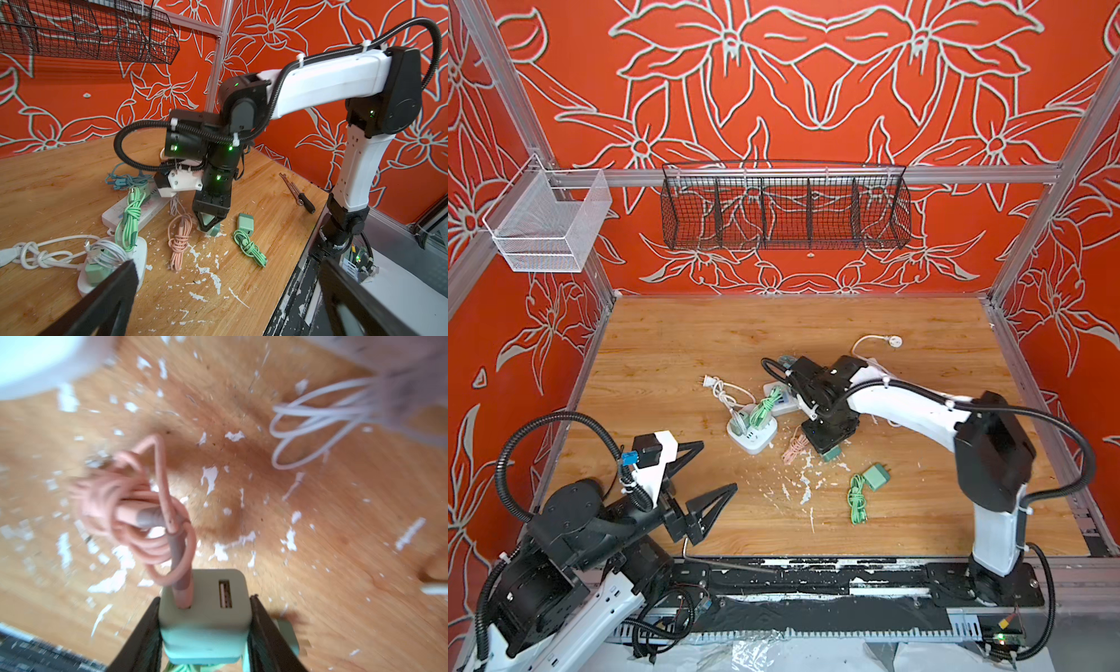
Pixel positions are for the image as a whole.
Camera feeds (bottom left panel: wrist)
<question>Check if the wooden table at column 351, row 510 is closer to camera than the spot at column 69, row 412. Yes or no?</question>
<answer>no</answer>
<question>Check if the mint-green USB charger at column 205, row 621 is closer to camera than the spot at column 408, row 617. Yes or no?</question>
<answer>yes</answer>
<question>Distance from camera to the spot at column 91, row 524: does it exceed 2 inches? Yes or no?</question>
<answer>yes</answer>
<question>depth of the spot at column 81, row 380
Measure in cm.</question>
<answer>Somewhere near 9.8 centimeters.</answer>
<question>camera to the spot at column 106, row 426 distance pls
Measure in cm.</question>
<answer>I'd say 10.9 centimeters.</answer>
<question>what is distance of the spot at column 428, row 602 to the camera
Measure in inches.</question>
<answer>I'd estimate 7.8 inches.</answer>
